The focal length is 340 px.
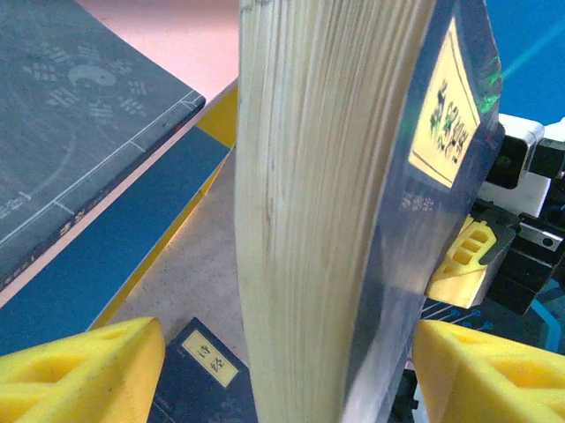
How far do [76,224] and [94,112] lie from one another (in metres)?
0.060

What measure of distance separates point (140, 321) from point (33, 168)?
9.5 cm

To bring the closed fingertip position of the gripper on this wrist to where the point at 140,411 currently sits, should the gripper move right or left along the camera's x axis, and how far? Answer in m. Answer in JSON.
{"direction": "left", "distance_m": 0.035}

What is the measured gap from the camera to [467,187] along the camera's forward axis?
0.569 ft

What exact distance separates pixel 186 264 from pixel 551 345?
0.726 m

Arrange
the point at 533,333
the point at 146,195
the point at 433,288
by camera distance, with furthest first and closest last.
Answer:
the point at 533,333
the point at 146,195
the point at 433,288

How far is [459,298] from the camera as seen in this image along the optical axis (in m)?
0.214

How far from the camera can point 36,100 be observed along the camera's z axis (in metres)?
0.154

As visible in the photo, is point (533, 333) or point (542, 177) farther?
point (533, 333)

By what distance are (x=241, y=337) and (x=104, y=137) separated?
19.19 inches

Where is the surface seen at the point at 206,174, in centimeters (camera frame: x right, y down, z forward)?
(-12.3, -5.8, 55.4)

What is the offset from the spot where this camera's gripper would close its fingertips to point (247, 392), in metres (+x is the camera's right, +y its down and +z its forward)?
(-0.054, 0.241, 0.424)

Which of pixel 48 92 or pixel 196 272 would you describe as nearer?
pixel 48 92

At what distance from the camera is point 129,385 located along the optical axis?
0.075 metres

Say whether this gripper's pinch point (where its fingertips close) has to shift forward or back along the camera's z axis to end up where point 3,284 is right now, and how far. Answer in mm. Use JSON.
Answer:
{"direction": "forward", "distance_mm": 21}

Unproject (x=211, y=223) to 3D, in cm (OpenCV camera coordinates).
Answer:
(-14.1, 2.5, 68.4)

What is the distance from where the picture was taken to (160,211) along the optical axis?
1.548 ft

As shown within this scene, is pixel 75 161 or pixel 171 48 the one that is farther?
pixel 171 48

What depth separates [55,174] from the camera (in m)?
0.140

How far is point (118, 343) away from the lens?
73 millimetres

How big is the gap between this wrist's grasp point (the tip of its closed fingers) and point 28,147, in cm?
13.1

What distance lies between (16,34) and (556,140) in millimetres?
307

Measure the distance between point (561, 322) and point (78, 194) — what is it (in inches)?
32.82

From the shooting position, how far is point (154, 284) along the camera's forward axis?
0.558 metres

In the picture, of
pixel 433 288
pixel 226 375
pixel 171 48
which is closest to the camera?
pixel 433 288

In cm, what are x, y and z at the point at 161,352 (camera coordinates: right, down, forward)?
(-3.3, 3.9, 9.2)

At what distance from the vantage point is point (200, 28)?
275 mm
